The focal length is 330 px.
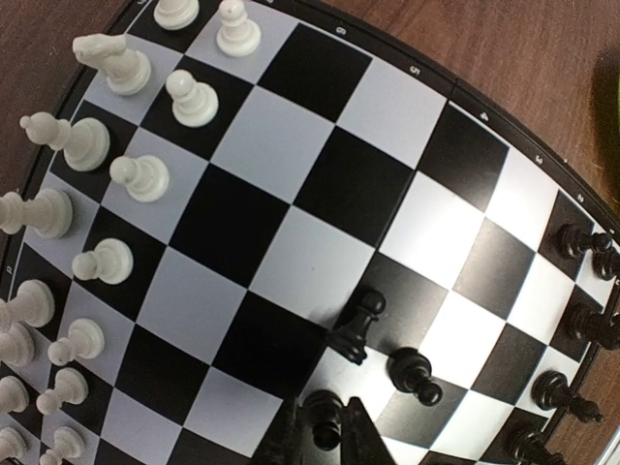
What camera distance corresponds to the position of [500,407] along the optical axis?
11.7cm

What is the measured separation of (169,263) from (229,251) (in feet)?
0.072

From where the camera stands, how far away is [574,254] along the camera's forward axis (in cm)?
11.1

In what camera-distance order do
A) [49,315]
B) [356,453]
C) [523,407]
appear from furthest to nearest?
[523,407] → [49,315] → [356,453]

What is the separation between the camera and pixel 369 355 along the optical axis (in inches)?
4.34

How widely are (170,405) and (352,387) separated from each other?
6.9cm

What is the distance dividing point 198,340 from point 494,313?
112mm

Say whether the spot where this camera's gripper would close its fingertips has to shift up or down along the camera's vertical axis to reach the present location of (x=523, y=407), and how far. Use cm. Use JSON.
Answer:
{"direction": "down", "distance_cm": 2.4}

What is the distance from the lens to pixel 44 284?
9.6 centimetres

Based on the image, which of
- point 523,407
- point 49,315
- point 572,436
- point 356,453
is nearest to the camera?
point 356,453

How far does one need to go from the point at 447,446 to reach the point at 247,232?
0.396ft

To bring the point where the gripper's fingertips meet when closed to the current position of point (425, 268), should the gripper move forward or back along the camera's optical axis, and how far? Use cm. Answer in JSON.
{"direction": "forward", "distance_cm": 1.8}

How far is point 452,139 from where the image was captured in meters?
0.110

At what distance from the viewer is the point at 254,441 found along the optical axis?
108mm

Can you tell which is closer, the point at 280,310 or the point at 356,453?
the point at 356,453

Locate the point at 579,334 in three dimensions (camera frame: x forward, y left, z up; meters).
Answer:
(0.112, -0.118, -0.042)

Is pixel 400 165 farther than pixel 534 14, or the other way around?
pixel 534 14

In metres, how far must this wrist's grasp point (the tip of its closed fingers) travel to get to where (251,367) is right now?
0.030

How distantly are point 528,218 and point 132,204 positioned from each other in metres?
0.151

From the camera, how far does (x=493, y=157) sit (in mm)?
112

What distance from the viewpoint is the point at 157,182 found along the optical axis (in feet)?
0.317

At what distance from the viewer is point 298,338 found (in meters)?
0.108

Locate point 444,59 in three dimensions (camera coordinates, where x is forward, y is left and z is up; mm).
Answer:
(126, -57, 83)

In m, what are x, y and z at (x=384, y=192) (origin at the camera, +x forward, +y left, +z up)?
(0.109, -0.022, 0.017)

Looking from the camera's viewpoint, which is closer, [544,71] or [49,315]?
[49,315]

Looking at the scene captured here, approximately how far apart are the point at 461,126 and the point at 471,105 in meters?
0.011

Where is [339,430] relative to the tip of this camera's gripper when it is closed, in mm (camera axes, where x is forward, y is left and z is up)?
(1, -6, -9)
